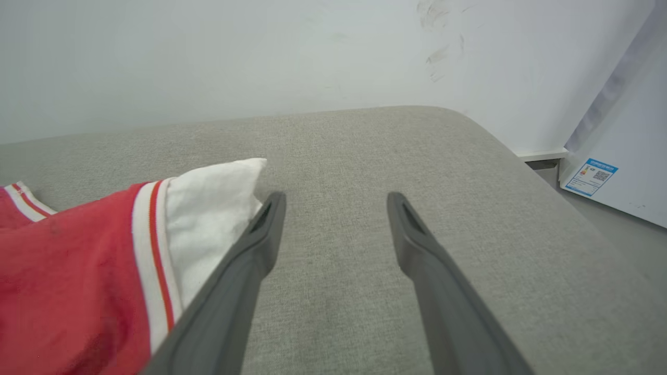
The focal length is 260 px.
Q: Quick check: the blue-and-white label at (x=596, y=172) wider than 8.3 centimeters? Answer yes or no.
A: yes
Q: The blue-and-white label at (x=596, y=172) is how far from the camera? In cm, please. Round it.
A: 67 centimeters
